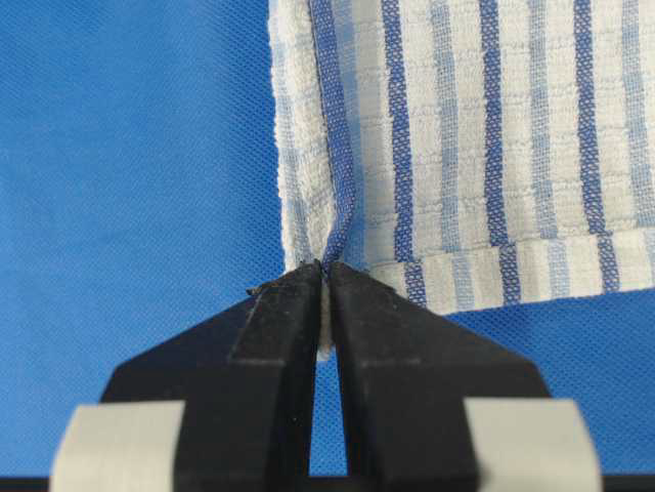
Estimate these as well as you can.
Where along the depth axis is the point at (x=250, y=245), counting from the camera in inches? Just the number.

8.2

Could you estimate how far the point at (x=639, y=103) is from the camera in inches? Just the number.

7.0

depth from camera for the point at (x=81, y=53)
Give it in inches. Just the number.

8.6

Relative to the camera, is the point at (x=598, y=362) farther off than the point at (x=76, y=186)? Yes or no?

no

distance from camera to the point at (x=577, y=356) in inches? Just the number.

7.2

